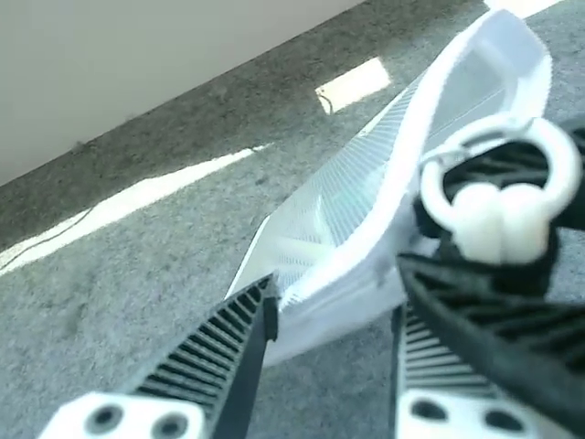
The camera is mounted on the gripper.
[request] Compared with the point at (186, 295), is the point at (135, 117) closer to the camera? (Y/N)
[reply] N
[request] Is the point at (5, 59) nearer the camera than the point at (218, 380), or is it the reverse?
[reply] The point at (218, 380).
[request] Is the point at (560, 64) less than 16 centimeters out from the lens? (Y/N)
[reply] N
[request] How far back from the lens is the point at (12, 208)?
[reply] I'd estimate 43.1 centimeters.
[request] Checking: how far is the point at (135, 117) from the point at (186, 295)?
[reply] It's about 25.4 centimeters.
